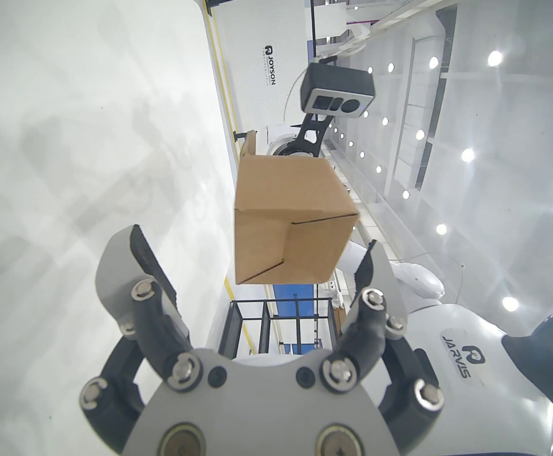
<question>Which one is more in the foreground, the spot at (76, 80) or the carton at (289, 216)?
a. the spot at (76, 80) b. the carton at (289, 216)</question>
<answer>b</answer>
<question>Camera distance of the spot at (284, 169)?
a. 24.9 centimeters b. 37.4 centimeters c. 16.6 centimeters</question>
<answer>c</answer>
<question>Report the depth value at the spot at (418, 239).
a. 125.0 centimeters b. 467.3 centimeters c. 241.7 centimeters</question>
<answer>b</answer>
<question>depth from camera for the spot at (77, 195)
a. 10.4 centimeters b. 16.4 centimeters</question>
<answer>b</answer>
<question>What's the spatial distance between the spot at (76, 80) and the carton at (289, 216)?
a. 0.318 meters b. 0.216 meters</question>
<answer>b</answer>
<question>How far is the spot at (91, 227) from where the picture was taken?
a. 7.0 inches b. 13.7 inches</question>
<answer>a</answer>
